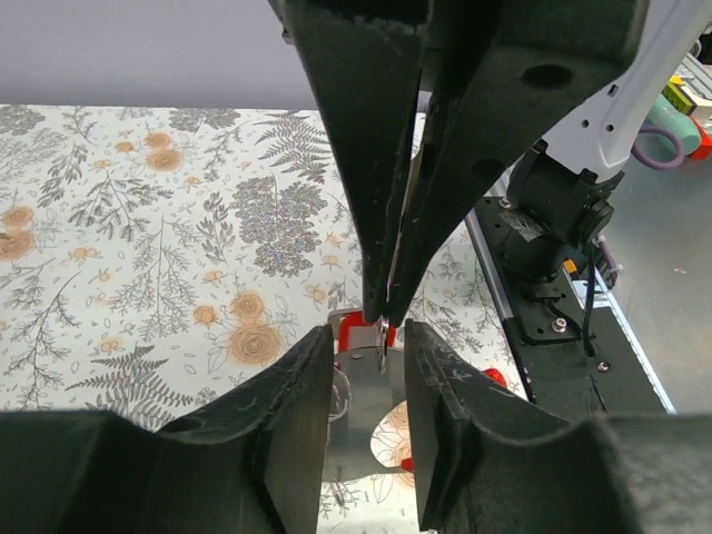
Checking: how far is the surface at x=287, y=214 from my camera right now, in cm? -> Roughly 53.5 cm.
Would you say the surface at x=594, y=368 lies more than 30 cm from where the camera is? Reply YES or NO. -> YES.
Distance of the surface at x=69, y=175 from camera < 100 cm? Reply YES or NO. -> YES.
Which object lies further away from the lens, the surface at x=624, y=250 or the surface at x=90, y=75? -> The surface at x=90, y=75.
For my depth test, please say which of the surface at x=30, y=313 and the surface at x=674, y=266 is the farther object. -> The surface at x=674, y=266.
Distance of the surface at x=90, y=75 relative to the surface at x=287, y=214, in cm? -> Roughly 33.9 cm.
how far the surface at x=69, y=175 from the surface at x=674, y=266
Answer in cm. -> Roughly 69.5 cm.
